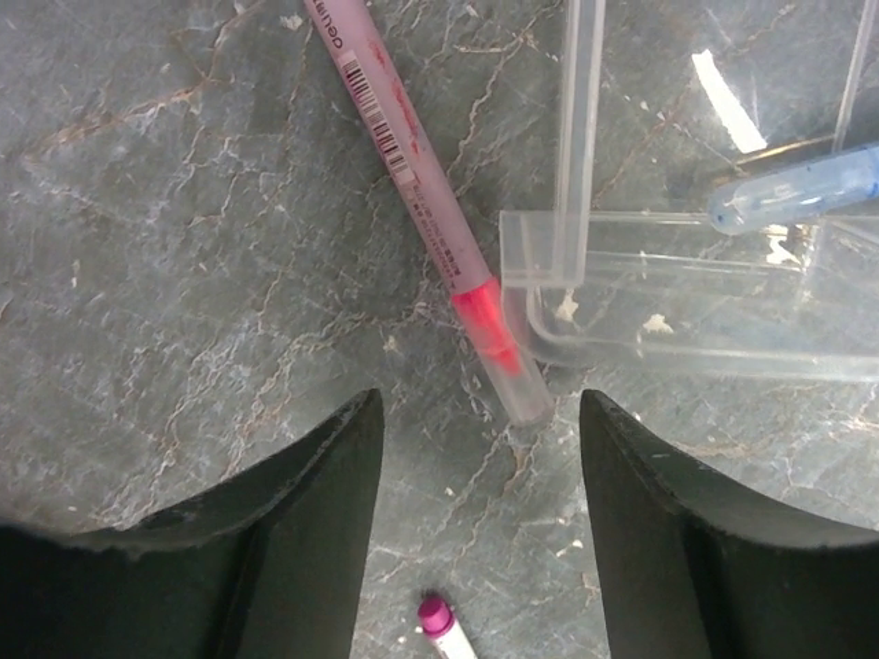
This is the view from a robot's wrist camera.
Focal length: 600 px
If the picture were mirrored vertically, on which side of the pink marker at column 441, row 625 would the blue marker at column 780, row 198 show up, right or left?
Right
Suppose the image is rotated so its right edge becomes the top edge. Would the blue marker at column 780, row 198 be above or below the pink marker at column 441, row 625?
Above
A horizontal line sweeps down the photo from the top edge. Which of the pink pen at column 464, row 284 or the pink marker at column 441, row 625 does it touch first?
The pink pen
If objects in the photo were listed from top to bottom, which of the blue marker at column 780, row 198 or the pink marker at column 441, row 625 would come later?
The pink marker
